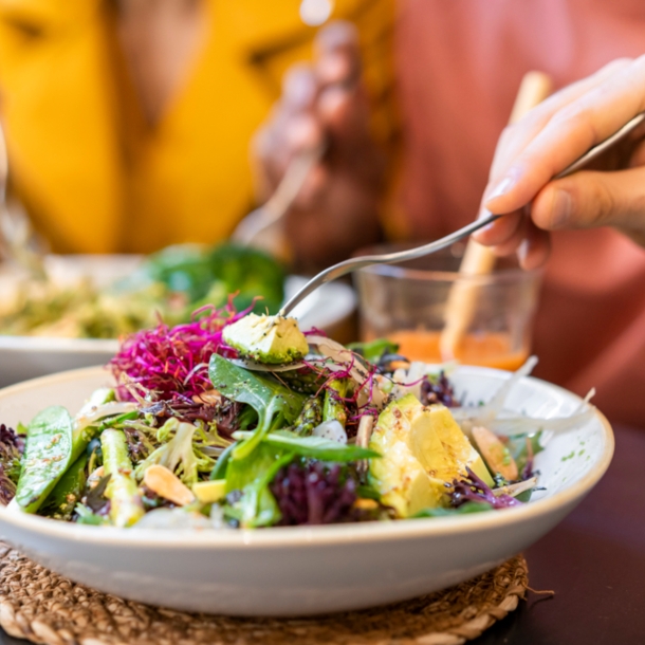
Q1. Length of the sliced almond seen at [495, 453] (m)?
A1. 0.025m

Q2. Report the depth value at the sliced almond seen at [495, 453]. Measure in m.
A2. 0.390m

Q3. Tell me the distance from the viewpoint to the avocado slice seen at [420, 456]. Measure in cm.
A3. 34.9cm

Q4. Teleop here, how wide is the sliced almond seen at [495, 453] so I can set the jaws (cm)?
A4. 0.9cm

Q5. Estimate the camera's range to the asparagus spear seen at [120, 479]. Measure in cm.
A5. 33.1cm

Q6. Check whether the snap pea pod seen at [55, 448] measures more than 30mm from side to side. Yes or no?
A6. No

